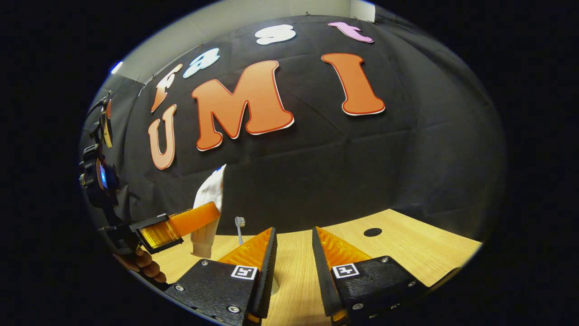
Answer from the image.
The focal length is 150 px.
With the point at (x=257, y=254) as zero, what's the depth of the point at (x=337, y=93)? -> 0.278 m
What distance is the point at (x=269, y=119) from the camera at? -> 0.404 m
What's the camera's distance to the point at (x=241, y=197)? -> 0.460 m
Which is nearer to us in this shot, the point at (x=364, y=165) or the point at (x=344, y=255)? -> The point at (x=344, y=255)
Work out how far the point at (x=279, y=107) is from the camera's viewpoint. -> 0.395 m
Measure how far the point at (x=337, y=93) and the point at (x=269, y=119) are from each other. -> 0.228 m
